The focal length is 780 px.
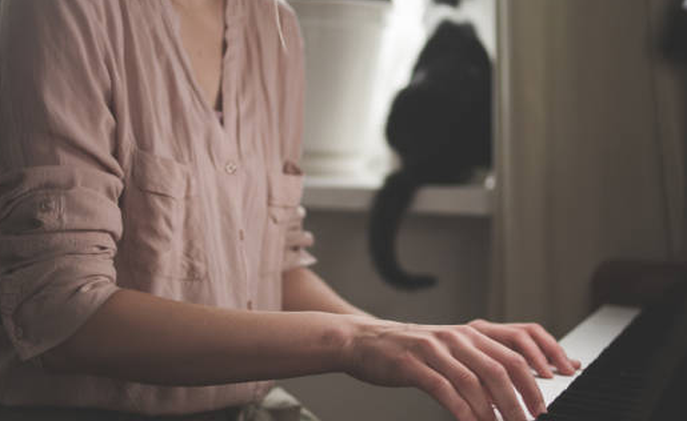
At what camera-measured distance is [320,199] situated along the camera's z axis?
155 cm

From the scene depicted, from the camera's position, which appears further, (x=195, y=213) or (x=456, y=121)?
(x=456, y=121)

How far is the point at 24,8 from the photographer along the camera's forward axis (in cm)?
68

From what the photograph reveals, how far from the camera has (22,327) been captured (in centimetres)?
65

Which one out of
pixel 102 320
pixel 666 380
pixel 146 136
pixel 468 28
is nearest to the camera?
pixel 666 380

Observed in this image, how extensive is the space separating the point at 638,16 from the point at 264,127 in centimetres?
69

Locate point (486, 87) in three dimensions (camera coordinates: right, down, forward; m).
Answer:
(0.27, -0.23, 1.46)

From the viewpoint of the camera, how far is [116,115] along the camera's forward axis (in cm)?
75

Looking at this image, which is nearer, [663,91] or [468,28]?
[663,91]

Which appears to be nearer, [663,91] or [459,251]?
[663,91]

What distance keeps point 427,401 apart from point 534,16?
80 cm

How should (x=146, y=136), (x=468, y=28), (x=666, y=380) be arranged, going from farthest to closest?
1. (x=468, y=28)
2. (x=146, y=136)
3. (x=666, y=380)

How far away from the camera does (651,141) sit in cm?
127

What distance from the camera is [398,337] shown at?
0.56 meters

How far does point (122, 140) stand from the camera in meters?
0.75

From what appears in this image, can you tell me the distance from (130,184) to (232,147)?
5.6 inches

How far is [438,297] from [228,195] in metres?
0.87

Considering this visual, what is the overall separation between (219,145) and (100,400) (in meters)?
0.29

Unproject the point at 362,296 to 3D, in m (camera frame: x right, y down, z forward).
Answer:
(0.04, 0.19, 1.70)

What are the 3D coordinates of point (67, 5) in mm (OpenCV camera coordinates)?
(-244, -181, 699)

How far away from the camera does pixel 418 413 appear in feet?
5.39

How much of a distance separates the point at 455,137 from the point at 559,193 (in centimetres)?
23

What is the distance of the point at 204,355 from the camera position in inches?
24.7
